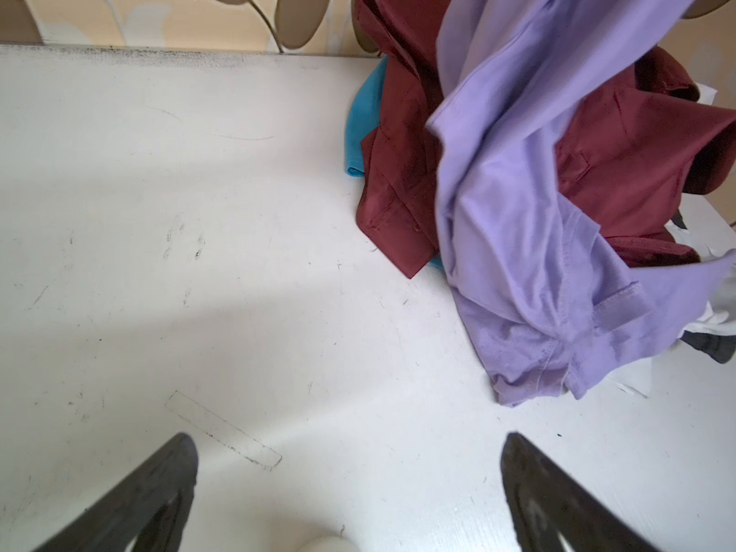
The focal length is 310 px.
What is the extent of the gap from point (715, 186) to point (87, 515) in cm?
47.5

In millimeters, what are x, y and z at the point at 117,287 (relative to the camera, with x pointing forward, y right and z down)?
(230, -196, 8)

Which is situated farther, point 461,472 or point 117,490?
point 461,472

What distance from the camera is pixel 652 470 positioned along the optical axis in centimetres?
29.8

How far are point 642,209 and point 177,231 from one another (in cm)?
41.3

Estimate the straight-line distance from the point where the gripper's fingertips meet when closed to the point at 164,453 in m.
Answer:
0.050

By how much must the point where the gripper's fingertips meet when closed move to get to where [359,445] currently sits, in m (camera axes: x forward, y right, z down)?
(0.140, 0.000, 0.069)

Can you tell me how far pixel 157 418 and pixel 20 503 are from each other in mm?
75

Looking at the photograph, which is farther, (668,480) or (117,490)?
(668,480)

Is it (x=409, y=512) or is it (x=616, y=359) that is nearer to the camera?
(x=409, y=512)

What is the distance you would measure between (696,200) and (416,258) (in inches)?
21.88

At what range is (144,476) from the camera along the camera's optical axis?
0.233 ft

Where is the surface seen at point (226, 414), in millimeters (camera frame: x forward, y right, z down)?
(216, -102, 93)

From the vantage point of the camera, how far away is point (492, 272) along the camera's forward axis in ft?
0.868

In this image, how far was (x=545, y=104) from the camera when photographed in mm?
209

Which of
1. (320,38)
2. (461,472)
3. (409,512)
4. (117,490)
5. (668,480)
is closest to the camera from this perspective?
(117,490)

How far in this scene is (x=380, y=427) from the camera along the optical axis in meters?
0.244

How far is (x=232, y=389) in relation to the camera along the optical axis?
0.224 meters

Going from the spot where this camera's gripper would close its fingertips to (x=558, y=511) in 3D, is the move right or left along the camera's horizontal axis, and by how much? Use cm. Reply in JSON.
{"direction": "right", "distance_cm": 4.9}

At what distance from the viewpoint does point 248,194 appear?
29.9 centimetres

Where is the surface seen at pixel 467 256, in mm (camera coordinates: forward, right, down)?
(269, 84, -15)

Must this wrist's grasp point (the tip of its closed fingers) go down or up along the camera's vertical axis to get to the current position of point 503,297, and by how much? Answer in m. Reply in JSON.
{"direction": "up", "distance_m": 0.033}

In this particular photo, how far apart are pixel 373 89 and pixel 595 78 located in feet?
0.789

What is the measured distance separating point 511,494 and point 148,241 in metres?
0.291

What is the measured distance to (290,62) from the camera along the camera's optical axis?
404 mm

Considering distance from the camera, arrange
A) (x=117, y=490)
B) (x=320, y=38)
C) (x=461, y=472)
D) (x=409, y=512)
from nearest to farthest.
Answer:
(x=117, y=490), (x=409, y=512), (x=461, y=472), (x=320, y=38)

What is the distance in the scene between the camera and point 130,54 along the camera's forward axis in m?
0.332
